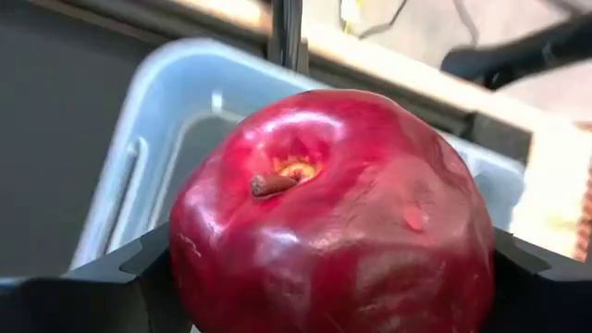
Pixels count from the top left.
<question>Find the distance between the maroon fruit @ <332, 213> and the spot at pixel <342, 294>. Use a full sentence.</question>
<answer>Measured in 3D, the distance from the maroon fruit @ <332, 213> to the spot at pixel <342, 294> is 15 mm.</answer>
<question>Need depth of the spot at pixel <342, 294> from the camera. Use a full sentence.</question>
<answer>The spot at pixel <342, 294> has a depth from the camera of 55 mm.</answer>
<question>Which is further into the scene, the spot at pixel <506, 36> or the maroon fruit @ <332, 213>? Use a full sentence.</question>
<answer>Of the spot at pixel <506, 36> and the maroon fruit @ <332, 213>, the more remote from the camera is the spot at pixel <506, 36>.</answer>
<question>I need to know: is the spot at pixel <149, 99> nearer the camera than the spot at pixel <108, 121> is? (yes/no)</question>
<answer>yes</answer>
